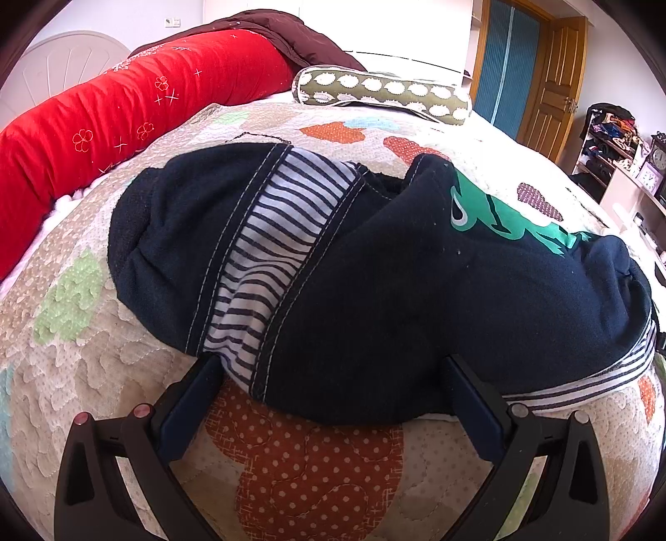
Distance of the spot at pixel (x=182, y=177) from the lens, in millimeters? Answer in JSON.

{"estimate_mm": 93}

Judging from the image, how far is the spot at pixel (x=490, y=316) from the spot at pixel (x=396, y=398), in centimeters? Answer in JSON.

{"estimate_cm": 6.3}

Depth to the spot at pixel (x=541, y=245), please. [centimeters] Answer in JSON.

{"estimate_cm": 15.3}

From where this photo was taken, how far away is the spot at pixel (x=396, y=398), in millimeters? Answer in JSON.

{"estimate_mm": 86}

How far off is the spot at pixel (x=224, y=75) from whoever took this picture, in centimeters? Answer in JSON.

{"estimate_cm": 38.3}

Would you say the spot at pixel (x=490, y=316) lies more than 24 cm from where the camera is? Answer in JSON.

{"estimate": false}

